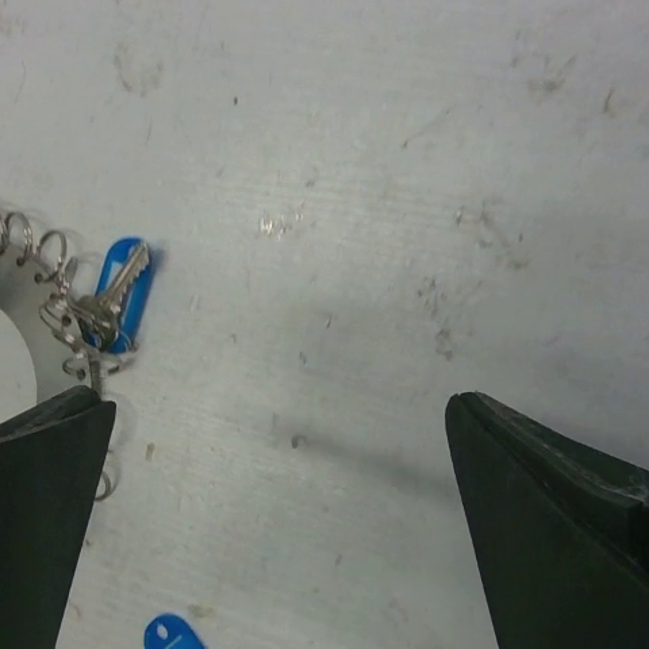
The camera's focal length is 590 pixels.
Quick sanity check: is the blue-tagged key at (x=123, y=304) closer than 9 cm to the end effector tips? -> no
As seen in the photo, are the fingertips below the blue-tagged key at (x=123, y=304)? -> yes
